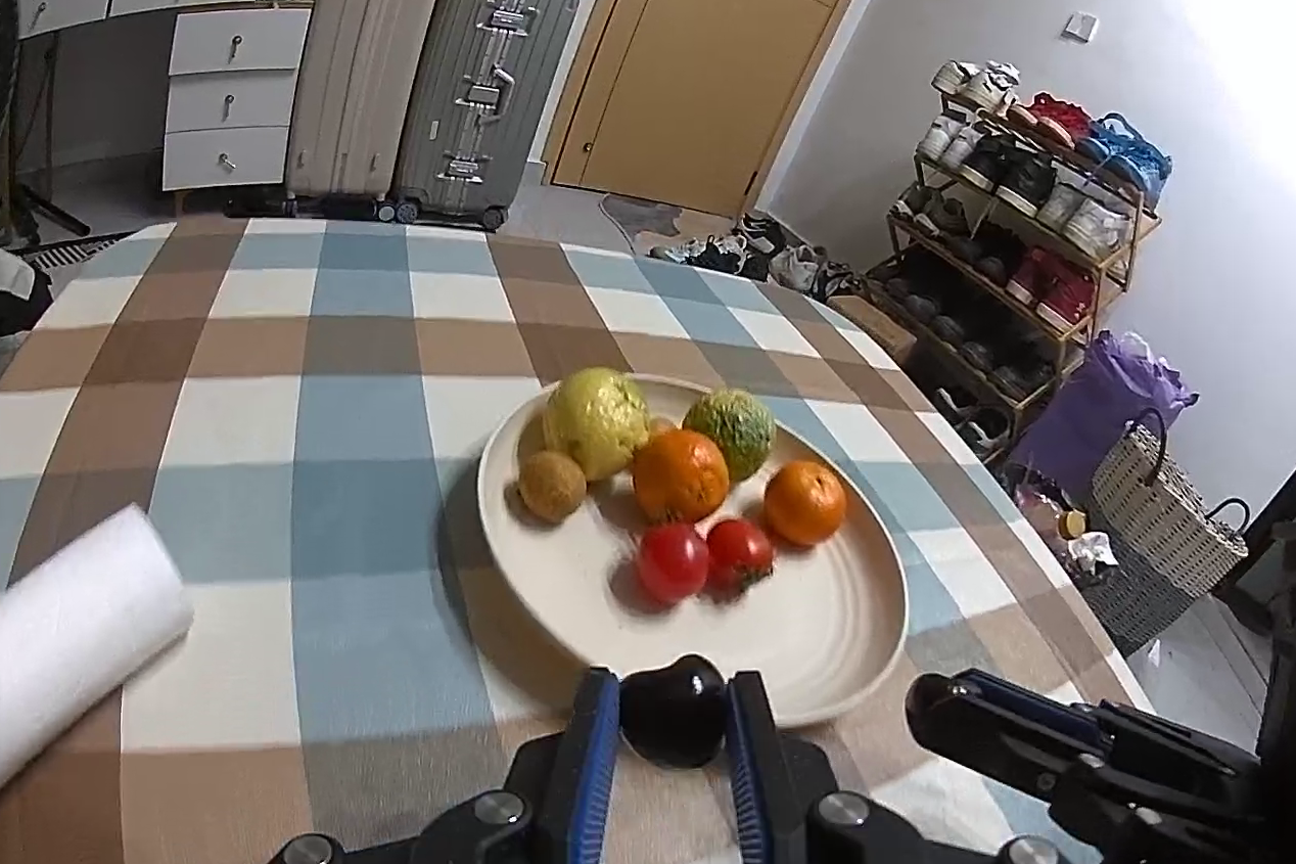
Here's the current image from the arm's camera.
Q: Which has the larger distance to the camera, the plate at x=821, y=627 or the round red tomato at x=674, y=558?
A: The plate.
Q: To grasp the round red tomato at x=674, y=558, what opening width is needed? Round it. Say it as you would aloud.
A: Three centimetres.
Q: In the actual world, the plate at x=821, y=627 is how far from the round red tomato at x=674, y=558? Round it. Say it as you would aloud.
A: Eight centimetres.
